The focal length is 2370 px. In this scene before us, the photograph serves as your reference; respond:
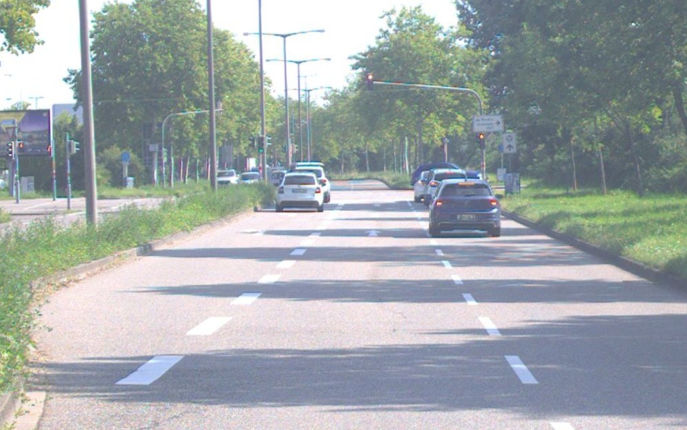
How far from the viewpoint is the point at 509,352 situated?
67.6ft

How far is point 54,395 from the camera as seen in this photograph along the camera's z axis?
54.1 feet

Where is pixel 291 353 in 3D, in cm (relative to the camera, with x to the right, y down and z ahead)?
(-45, 118, 2037)

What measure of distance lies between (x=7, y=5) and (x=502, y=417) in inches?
1960

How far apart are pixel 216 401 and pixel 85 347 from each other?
16.8ft

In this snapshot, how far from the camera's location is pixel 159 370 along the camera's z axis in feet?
61.7

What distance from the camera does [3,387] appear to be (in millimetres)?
13392

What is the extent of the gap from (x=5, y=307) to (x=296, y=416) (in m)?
3.11

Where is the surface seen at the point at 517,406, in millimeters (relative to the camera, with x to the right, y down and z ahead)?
(1159, 1268, 15723)

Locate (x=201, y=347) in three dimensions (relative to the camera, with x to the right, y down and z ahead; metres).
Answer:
(-1.26, 1.17, 21.15)

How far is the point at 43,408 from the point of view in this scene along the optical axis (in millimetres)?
15286

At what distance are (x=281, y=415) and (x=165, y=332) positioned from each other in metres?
8.12

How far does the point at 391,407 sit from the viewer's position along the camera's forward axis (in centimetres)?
1578

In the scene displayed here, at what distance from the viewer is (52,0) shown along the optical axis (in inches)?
3039

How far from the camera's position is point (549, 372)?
1830cm

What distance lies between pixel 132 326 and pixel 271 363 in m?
5.15

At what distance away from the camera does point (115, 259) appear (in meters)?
39.5
